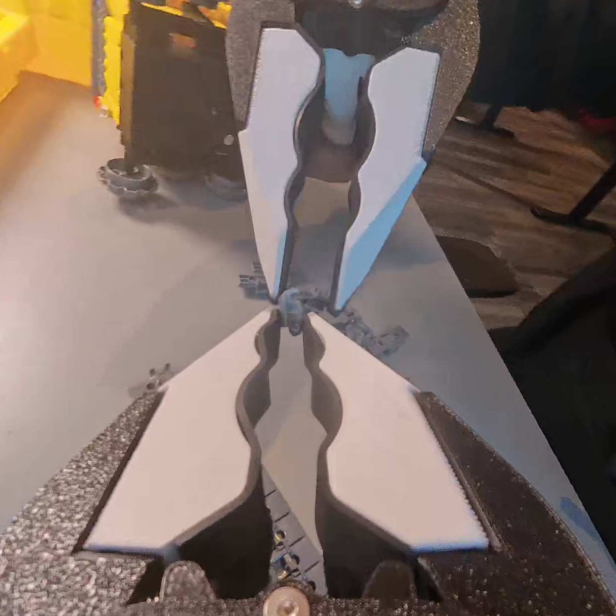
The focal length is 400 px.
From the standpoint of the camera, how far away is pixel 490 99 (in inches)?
12.59

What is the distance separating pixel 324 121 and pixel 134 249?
0.149 m

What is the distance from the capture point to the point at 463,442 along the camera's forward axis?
0.081 m

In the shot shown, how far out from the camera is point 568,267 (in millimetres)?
2083

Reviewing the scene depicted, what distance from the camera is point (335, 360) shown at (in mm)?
107

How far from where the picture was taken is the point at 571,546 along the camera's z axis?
60 mm

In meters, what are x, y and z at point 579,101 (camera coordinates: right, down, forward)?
(0.207, -0.151, 0.335)

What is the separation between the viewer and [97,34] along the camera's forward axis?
0.308 metres

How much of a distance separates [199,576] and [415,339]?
0.847ft

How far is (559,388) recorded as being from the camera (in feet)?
0.886

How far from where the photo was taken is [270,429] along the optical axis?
0.682 feet

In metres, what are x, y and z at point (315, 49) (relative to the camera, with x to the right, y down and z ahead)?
(0.002, -0.094, 0.166)

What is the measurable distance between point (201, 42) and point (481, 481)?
29.1 cm

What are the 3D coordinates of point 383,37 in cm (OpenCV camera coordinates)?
(2.9, -10.2, 17.3)

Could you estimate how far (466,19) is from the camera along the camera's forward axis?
0.167m
